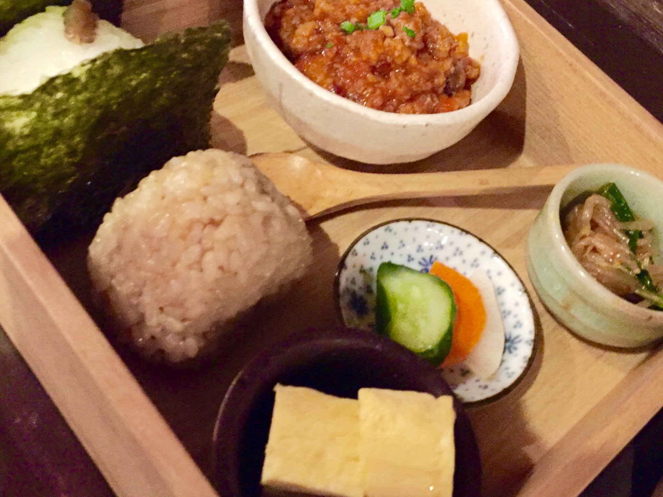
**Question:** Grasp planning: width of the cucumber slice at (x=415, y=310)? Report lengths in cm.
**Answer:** Just about 3.2 centimetres.

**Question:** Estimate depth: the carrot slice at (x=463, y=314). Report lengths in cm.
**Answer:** The carrot slice at (x=463, y=314) sits about 30.0 centimetres away.

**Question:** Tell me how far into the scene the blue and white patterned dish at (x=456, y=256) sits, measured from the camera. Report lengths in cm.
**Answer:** Somewhere near 31.3 centimetres.

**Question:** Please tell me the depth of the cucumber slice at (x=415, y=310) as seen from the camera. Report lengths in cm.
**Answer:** The cucumber slice at (x=415, y=310) sits about 28.5 centimetres away.

